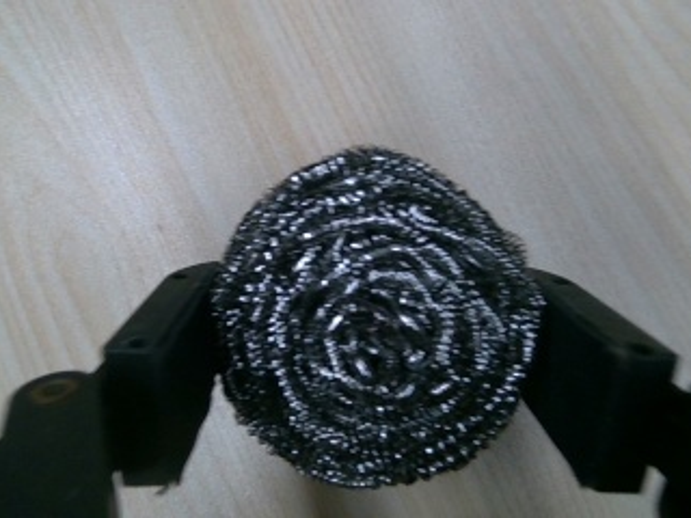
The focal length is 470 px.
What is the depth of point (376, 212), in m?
0.065
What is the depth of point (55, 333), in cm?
11.7
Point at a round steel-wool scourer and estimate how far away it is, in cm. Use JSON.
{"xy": [378, 301], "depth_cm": 6.3}
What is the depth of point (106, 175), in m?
0.118
